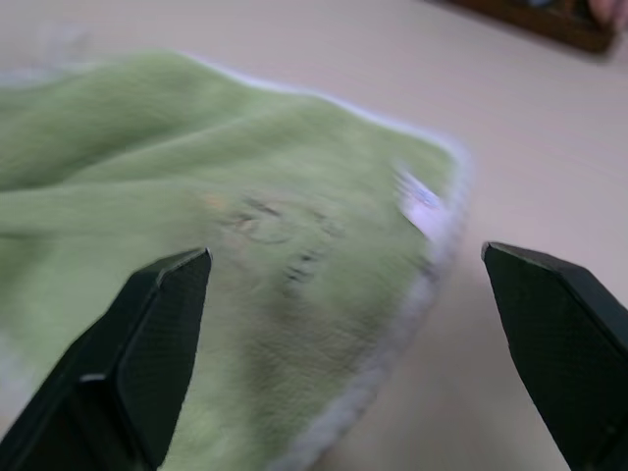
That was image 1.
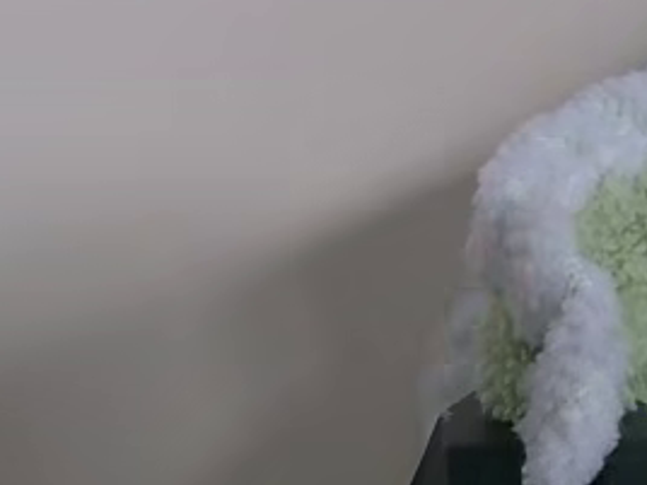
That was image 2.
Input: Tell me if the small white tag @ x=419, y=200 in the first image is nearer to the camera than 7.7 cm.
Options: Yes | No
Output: No
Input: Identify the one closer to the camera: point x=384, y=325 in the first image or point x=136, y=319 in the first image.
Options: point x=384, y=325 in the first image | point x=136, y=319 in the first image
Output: point x=136, y=319 in the first image
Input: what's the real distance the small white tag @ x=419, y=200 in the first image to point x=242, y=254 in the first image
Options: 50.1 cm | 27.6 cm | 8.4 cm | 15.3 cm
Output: 8.4 cm
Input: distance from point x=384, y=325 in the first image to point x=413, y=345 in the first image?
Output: 1.2 cm
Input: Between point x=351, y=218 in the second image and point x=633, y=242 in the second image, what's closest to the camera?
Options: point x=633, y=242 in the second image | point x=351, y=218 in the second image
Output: point x=633, y=242 in the second image
